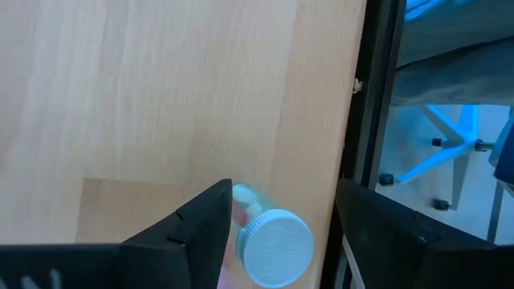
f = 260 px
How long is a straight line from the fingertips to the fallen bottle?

25 mm

